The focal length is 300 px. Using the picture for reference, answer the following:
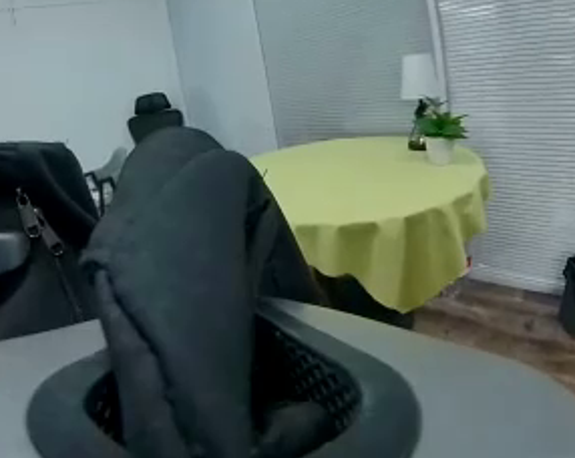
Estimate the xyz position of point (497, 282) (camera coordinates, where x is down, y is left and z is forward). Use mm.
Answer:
(324, -1087, 1525)

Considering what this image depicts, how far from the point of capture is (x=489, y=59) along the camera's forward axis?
3.575 feet

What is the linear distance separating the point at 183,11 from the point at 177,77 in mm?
664

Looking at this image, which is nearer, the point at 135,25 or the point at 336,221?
the point at 336,221

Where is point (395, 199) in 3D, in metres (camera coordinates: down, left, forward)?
(-0.072, -0.298, 0.843)

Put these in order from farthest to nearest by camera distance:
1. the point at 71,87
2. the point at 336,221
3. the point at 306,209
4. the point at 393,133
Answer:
the point at 71,87
the point at 393,133
the point at 306,209
the point at 336,221

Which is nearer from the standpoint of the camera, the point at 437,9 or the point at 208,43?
the point at 437,9

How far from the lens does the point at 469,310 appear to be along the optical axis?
1.44 metres

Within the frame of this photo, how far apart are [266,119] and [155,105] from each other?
118.7 centimetres

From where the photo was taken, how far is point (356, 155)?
131.1cm

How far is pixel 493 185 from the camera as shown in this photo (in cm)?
135.6

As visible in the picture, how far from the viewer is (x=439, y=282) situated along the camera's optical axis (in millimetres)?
849

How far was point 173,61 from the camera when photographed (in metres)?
2.45

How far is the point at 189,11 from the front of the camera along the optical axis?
2.00 metres

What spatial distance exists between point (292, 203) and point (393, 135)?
0.91 metres

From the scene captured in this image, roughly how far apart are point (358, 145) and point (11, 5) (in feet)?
9.54

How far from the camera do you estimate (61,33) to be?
1732 mm

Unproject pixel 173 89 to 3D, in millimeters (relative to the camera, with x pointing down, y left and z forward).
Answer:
(-1310, 1080, 2543)

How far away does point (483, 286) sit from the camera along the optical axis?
155.0cm

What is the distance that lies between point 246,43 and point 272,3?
36.8 centimetres

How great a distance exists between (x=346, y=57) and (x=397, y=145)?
574 mm

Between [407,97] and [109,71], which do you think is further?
[109,71]

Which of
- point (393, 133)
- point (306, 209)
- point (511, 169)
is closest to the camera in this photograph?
point (306, 209)
